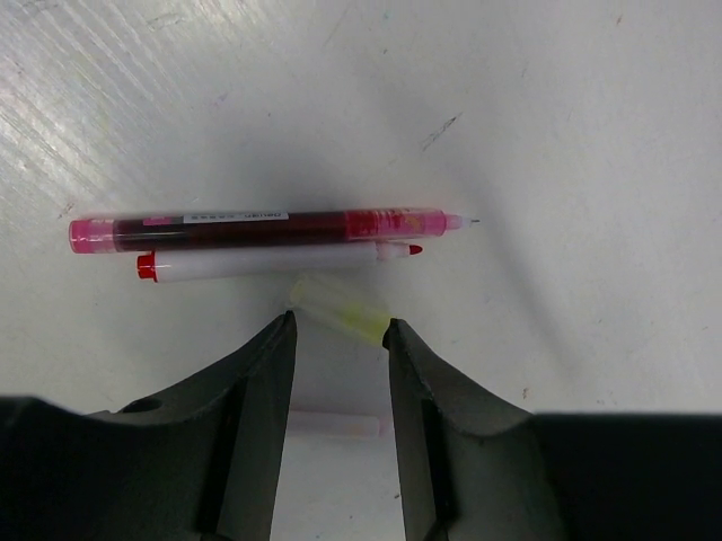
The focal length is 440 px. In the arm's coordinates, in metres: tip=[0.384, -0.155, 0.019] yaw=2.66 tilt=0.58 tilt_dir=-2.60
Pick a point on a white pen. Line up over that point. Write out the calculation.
White pen: pixel (234, 262)
Spot straight below the gripper: (336, 315)
Gap right in the picture ≈ -0.032 m
Gap up in the picture ≈ 0.025 m
Picture right, in the arm's axes = (cos(yaw), sin(yaw)) = (cos(2.66), sin(2.66)) = (-0.886, 0.463)
Picture up, in the arm's axes = (-sin(yaw), cos(yaw)) = (-0.463, -0.886)
Move = gap right · picture right + gap up · picture up = -0.032 · (-0.886, 0.463) + 0.025 · (-0.463, -0.886) = (0.017, -0.037) m
Target = tip + move = (0.384, -0.155) + (0.017, -0.037) = (0.401, -0.192) m
Distance to move = √(0.017² + (-0.037)²) = 0.041 m
Lined up already (within 0.02 m)? 0.041 ≥ 0.02, so no
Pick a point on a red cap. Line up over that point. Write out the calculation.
Red cap: pixel (147, 262)
Spot straight below the gripper: (336, 315)
Gap right in the picture ≈ -0.056 m
Gap up in the picture ≈ 0.027 m
Picture right, in the arm's axes = (cos(yaw), sin(yaw)) = (cos(2.66), sin(2.66)) = (-0.886, 0.463)
Picture up, in the arm's axes = (-sin(yaw), cos(yaw)) = (-0.463, -0.886)
Move = gap right · picture right + gap up · picture up = -0.056 · (-0.886, 0.463) + 0.027 · (-0.463, -0.886) = (0.037, -0.050) m
Target = tip + move = (0.384, -0.155) + (0.037, -0.050) = (0.421, -0.205) m
Distance to move = √(0.037² + (-0.050)²) = 0.062 m
Lined up already (within 0.02 m)? 0.062 ≥ 0.02, so no
